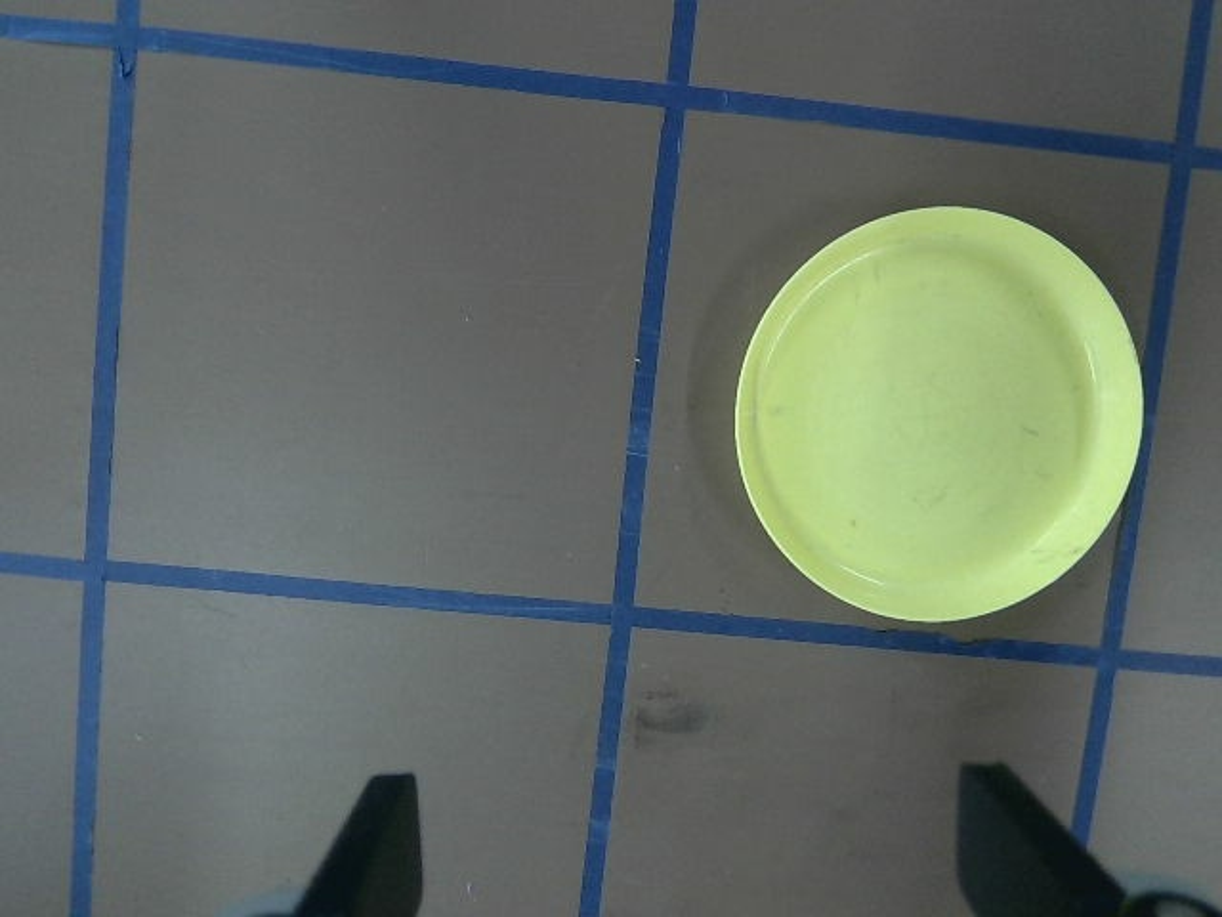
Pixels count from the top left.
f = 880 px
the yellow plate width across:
7.2 inches
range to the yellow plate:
15.9 inches
